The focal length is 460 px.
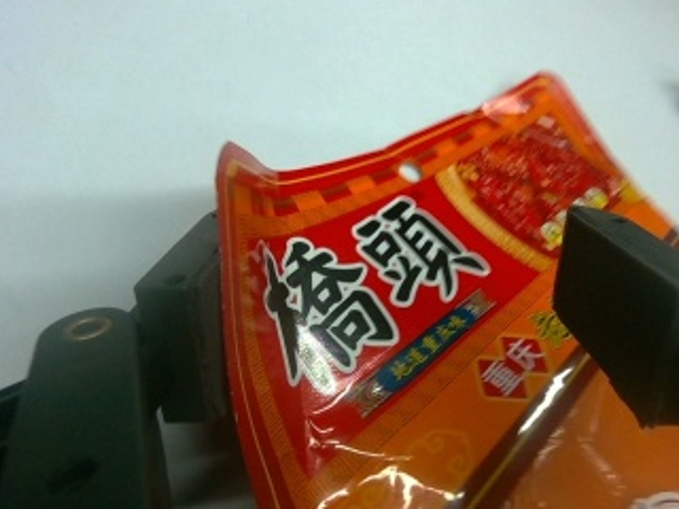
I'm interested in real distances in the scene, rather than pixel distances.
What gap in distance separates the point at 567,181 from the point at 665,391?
108mm

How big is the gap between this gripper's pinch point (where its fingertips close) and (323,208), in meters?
0.027

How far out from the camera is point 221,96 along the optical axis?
0.447 ft

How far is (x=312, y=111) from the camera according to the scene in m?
0.145

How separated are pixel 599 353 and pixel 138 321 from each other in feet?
0.273

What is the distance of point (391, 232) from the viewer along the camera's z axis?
12.6 centimetres

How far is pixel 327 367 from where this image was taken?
0.103 m

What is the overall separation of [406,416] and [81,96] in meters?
0.111

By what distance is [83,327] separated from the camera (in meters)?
0.070

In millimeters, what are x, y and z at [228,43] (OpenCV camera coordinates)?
(-34, -66, 148)

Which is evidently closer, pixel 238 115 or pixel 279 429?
pixel 279 429

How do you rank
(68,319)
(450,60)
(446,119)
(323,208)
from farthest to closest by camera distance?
(450,60) > (446,119) > (323,208) > (68,319)

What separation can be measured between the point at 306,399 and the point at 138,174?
0.219 ft

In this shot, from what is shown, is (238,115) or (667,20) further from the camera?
(667,20)

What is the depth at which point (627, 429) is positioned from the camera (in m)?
0.103

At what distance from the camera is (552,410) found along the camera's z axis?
0.103m

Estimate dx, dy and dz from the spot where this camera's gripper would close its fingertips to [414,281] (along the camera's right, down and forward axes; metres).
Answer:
(0.005, 0.011, 0.012)

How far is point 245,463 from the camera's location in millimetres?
92

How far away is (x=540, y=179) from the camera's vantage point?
0.516 ft

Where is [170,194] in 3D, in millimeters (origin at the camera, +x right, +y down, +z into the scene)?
(-40, -15, 115)

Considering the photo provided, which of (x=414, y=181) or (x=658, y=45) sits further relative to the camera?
(x=658, y=45)

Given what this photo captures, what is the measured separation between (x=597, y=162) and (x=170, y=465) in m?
0.177

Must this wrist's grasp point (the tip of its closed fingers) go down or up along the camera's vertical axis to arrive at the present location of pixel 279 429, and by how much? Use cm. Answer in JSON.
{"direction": "down", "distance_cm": 3.9}

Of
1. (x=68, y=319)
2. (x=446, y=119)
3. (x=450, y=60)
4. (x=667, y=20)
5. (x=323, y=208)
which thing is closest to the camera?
(x=68, y=319)

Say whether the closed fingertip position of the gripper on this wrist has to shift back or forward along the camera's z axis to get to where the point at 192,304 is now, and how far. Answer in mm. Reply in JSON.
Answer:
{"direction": "back", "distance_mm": 35}

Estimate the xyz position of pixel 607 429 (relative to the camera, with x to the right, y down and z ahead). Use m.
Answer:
(0.063, 0.041, 0.102)

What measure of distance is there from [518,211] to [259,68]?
0.307 ft
